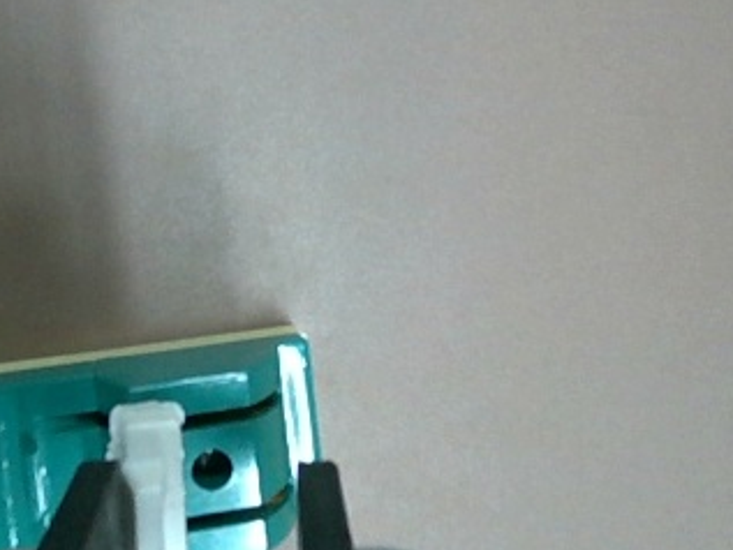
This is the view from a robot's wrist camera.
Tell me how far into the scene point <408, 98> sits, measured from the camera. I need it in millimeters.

244 mm.

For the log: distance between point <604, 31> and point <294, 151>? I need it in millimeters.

97 mm.

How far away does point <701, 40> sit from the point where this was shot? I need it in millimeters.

269 mm.

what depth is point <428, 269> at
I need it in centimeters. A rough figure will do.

25 cm.

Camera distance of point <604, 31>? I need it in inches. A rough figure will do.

10 in.

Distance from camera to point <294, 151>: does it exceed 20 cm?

Yes.

